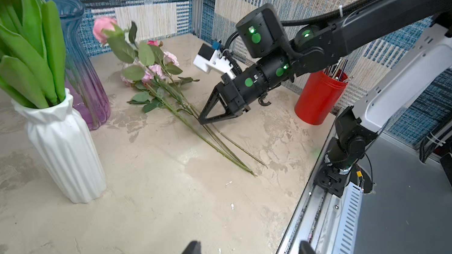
**Question:** What's the actual width across the red pencil cup? [cm]
**Answer:** ~10.2 centimeters

**Question:** From the image, estimate how long the red pencil cup really is. [cm]
**Answer:** ~14.9 centimeters

**Question:** Let me know the depth of the red pencil cup. [cm]
**Answer:** ~59.5 centimeters

